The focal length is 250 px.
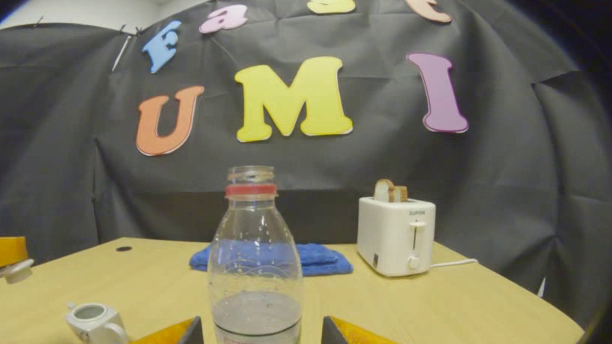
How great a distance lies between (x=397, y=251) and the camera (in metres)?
0.435

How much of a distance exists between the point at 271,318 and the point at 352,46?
0.885 meters

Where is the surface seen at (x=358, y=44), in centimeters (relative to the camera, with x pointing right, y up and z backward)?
(20.3, 52.0, -72.7)

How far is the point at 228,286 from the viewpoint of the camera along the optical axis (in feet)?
0.357

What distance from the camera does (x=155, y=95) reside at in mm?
860

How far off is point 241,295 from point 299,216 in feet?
1.983

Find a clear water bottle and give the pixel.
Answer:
(255,299)

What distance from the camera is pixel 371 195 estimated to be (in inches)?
26.66

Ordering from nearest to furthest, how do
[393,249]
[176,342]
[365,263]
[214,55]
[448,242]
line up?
[176,342]
[393,249]
[365,263]
[448,242]
[214,55]

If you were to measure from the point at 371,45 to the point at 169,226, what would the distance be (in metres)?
1.049

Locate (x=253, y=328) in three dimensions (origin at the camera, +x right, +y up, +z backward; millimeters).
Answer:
(-26, -95, -102)

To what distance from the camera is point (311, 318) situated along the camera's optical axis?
0.292 metres

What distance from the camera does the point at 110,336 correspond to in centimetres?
12.5

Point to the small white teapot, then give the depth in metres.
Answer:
(96, 323), 0.122 metres

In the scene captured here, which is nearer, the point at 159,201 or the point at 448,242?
the point at 448,242

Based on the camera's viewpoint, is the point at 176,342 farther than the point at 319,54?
No

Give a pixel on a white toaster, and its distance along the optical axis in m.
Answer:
(396, 237), 0.438 m

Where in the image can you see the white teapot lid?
(14,270)

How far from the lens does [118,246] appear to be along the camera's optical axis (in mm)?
616

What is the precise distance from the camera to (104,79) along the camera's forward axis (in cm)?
92.1

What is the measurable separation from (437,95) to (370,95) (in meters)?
0.218
